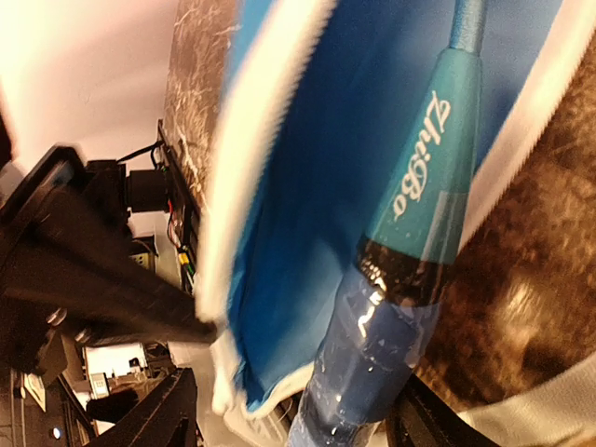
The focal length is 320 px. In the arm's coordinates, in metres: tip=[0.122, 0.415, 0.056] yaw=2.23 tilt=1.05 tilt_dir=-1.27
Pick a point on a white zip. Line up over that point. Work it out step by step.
White zip: at (549, 79)
Where the gripper would land: (390, 344)
Gap right in the image ≈ 0.055 m
Gap up in the image ≈ 0.093 m
Image right, in the arm's axes = (cos(yaw), sin(yaw)) = (cos(2.23), sin(2.23)) = (-0.612, 0.790)
Image up, in the arm's axes = (-sin(yaw), cos(yaw)) = (-0.790, -0.612)
Move = gap right * image right + gap up * image up = 0.055 * (-0.612, 0.790) + 0.093 * (-0.790, -0.612) = (-0.107, -0.013) m
New position = tip + move = (0.122, 0.415) + (-0.107, -0.013) = (0.015, 0.402) m
Distance to move = sqrt((-0.107)^2 + (-0.013)^2) = 0.108 m
Lined up before the move (within 0.02 m)? 0.108 >= 0.02, so no
